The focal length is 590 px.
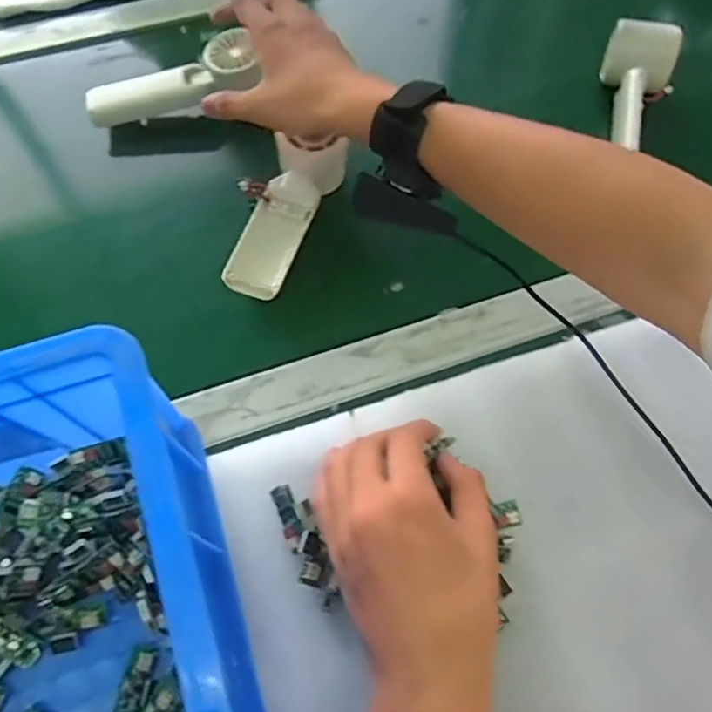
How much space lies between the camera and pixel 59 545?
1.097 ft

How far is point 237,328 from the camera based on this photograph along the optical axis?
1.635ft

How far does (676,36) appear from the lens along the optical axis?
49.6 centimetres

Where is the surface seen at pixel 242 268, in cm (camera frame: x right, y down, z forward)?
(-8.4, -6.5, 44.6)

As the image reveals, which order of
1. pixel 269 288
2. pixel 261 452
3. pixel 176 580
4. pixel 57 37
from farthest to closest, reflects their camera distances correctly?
1. pixel 57 37
2. pixel 269 288
3. pixel 261 452
4. pixel 176 580

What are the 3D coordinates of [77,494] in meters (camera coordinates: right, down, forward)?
(-0.157, 0.078, 0.344)

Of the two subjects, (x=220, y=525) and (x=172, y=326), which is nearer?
(x=220, y=525)

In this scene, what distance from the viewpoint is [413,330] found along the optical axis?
44.4 cm

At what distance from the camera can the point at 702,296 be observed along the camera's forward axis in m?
0.27

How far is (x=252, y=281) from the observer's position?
44.3 cm

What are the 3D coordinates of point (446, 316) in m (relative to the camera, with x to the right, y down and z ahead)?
(0.069, -0.030, 0.447)

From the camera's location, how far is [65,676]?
1.061 feet

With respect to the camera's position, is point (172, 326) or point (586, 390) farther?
point (172, 326)

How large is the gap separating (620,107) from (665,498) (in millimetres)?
354

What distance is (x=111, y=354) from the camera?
10.73 inches

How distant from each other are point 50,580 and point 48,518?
34mm

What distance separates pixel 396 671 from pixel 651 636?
17.0 centimetres

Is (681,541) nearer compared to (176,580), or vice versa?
(176,580)

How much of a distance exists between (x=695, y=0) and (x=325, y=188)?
3.240 feet

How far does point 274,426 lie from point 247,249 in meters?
0.14

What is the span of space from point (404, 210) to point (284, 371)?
143 mm

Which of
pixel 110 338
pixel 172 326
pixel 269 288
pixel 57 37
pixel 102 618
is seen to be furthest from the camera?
pixel 57 37

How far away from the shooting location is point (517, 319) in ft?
1.41
